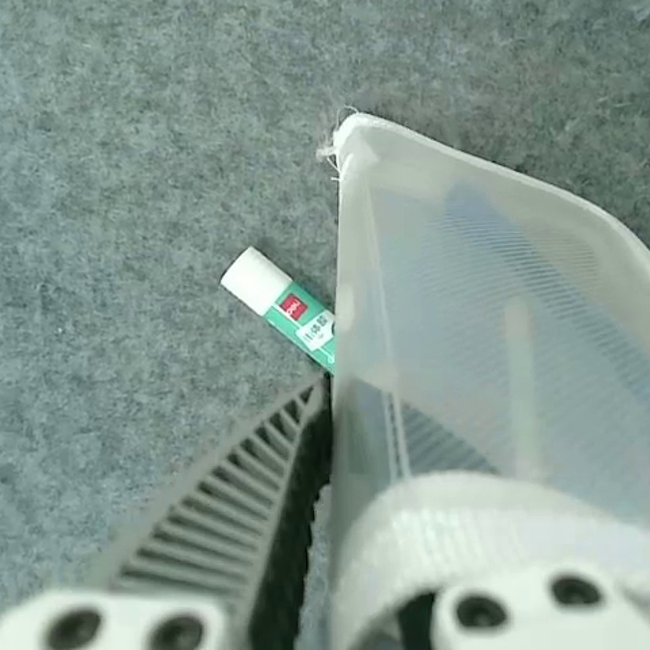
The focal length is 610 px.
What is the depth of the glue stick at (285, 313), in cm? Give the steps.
Real size: about 1.9 cm
Edges: (275, 326), (305, 290)
Size in the image = sqrt((305 - 275)^2 + (326 - 290)^2) = 47 px
Depth = focal length * real size / size in the image = 610 * 1.9 / 47 = 24.7 cm
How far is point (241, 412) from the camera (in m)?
0.26
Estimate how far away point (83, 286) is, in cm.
24.7
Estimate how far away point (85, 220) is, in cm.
24.5
